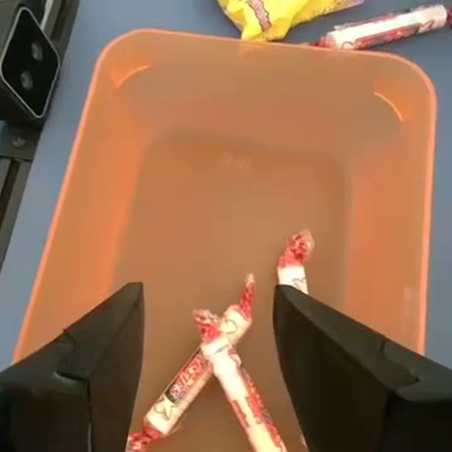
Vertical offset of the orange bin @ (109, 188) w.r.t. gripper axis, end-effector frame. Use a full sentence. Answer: The up/down move of the end effector in its own frame that lines it up with the orange bin is 0.7 centimeters up.
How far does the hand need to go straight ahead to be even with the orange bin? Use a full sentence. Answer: The orange bin lies ahead of the gripper tips, along the gripper axis, by 8.4 centimeters.
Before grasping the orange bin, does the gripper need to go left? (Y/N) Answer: Y.
